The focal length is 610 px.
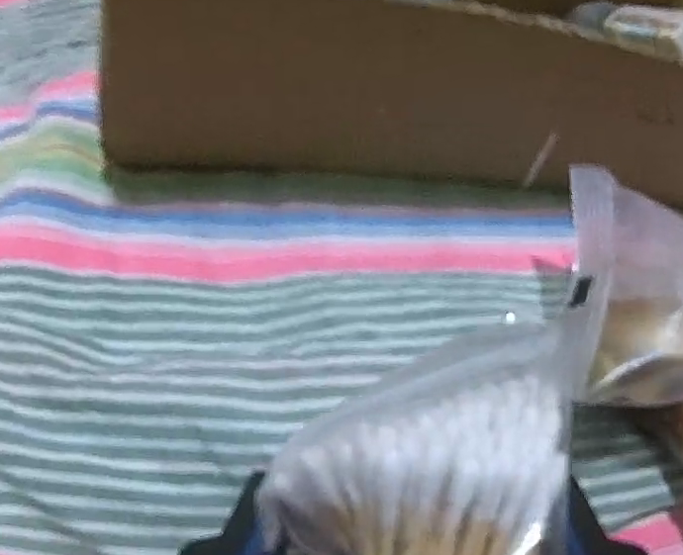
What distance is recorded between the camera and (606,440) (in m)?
0.148

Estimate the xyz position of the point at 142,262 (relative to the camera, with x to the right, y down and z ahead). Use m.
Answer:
(-0.055, -0.005, 0.163)

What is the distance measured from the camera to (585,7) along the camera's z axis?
0.245 metres

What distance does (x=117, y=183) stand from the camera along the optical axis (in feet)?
0.597

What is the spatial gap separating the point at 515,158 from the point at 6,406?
0.555ft

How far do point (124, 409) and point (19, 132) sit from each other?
0.126 meters

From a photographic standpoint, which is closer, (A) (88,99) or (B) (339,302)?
(B) (339,302)

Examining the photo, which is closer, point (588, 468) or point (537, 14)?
point (588, 468)

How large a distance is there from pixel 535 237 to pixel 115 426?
13.9 cm

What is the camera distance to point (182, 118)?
171 millimetres

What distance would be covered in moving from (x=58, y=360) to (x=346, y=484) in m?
0.079

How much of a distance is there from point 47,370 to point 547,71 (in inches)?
6.21

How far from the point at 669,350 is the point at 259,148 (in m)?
0.131

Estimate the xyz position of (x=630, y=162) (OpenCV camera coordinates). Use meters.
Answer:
(0.102, -0.044, 0.199)

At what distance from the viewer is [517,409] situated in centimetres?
11.5

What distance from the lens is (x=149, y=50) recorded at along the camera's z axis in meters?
0.148

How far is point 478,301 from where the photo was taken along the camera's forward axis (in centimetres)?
16.9

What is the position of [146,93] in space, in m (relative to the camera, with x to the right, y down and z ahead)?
(-0.056, -0.053, 0.161)

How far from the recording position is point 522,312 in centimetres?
16.8

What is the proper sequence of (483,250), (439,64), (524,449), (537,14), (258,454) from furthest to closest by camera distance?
(537,14) > (483,250) > (439,64) > (258,454) > (524,449)

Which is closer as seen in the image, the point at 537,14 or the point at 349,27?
the point at 349,27

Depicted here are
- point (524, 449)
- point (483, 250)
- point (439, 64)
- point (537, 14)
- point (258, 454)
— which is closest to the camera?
point (524, 449)

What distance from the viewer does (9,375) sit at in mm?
131
